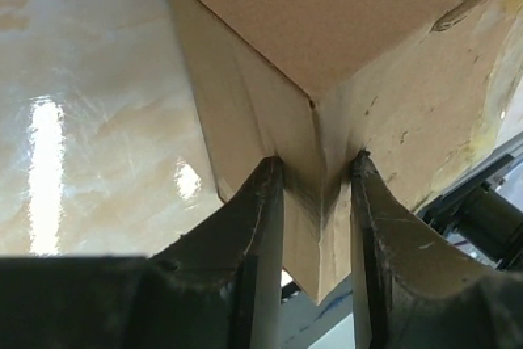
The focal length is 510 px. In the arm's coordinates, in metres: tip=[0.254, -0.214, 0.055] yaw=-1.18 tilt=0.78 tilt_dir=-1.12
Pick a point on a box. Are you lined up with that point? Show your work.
Box: pixel (357, 15)
Spot straight below the gripper: (316, 170)
Gap right in the picture ≈ 0.010 m
Gap up in the picture ≈ 0.052 m
Picture right, in the arm's axes = (cos(yaw), sin(yaw)) = (cos(-1.18), sin(-1.18)) = (0.381, -0.925)
Picture up, in the arm's axes = (-sin(yaw), cos(yaw)) = (0.925, 0.381)
Move = gap right × picture right + gap up × picture up = 0.010 × (0.381, -0.925) + 0.052 × (0.925, 0.381) = (0.052, 0.011) m
Target = tip + move = (0.254, -0.214) + (0.052, 0.011) = (0.306, -0.203) m
Distance to move = √(0.052² + 0.011²) = 0.053 m
Lined up (within 0.02 m)? 0.053 ≥ 0.02, so no
